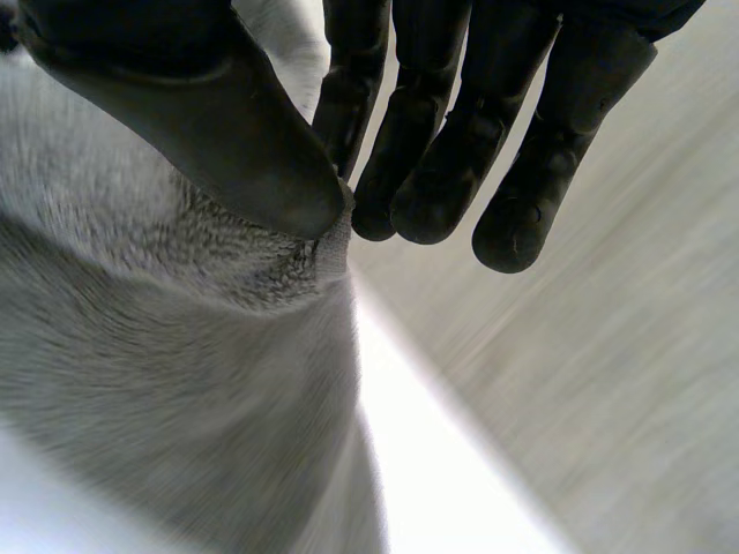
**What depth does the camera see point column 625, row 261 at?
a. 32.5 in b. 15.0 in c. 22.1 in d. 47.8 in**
c

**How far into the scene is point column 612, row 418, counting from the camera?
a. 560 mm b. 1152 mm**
a

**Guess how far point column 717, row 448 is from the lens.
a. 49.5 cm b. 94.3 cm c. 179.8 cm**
a

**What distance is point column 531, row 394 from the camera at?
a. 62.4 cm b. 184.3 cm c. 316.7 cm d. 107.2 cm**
a

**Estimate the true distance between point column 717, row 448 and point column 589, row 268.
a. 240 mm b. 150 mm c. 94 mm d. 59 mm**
a

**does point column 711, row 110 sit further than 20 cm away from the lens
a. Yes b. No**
a

